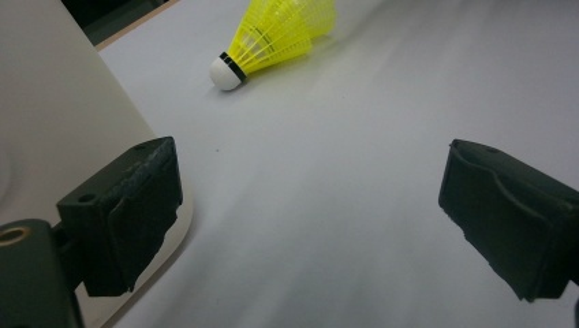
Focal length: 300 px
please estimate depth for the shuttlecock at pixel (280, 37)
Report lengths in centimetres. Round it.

24

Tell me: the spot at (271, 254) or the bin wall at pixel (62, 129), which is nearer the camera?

bin wall at pixel (62, 129)

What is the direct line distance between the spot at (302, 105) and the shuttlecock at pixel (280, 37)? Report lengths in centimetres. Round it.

7

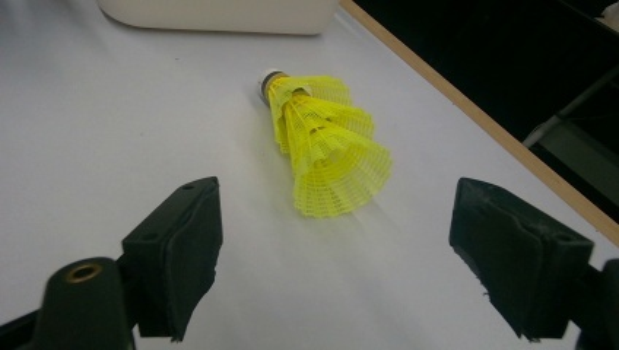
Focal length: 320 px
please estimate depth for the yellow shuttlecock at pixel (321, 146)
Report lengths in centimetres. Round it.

19

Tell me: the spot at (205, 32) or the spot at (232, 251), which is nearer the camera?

spot at (232, 251)

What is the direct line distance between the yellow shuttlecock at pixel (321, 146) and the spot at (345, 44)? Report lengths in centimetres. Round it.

26

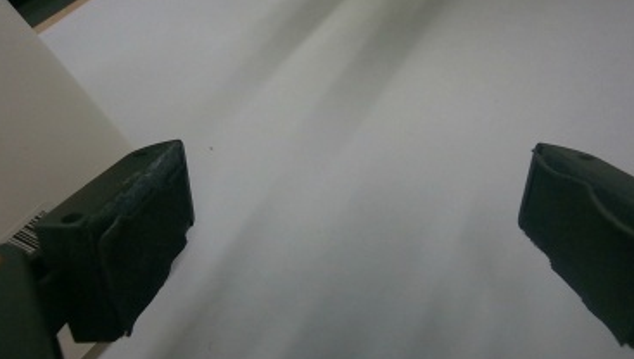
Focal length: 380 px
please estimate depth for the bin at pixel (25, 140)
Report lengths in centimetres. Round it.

11

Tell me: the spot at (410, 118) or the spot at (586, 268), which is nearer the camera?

spot at (586, 268)

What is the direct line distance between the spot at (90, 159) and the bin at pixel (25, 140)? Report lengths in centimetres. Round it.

2

